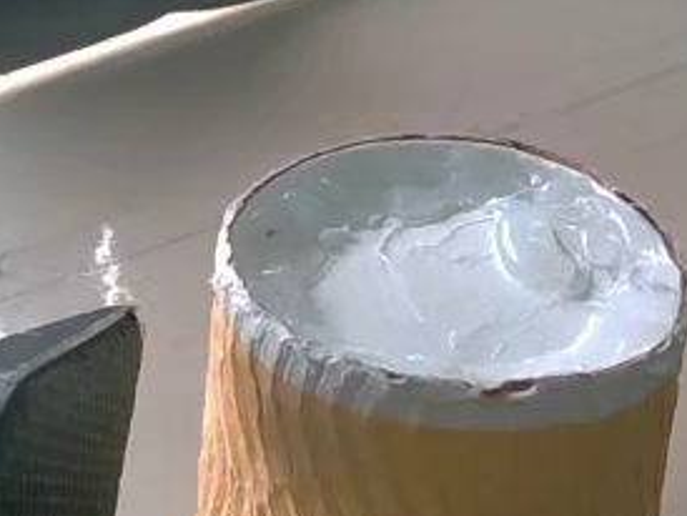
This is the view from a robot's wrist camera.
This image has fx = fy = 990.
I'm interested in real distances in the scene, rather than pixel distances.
The direct distance between the spot at (x=603, y=326) and the spot at (x=111, y=472) works out to 0.05 meters.
Looking through the camera, the spot at (x=515, y=116) is about 0.32 meters away.
In this image, the depth of the spot at (x=603, y=326) is roughly 0.10 meters.
The distance separating the spot at (x=515, y=116) and the spot at (x=279, y=472) is roughly 0.23 meters.
The z-distance from the camera to the spot at (x=307, y=366) is 0.10 meters.
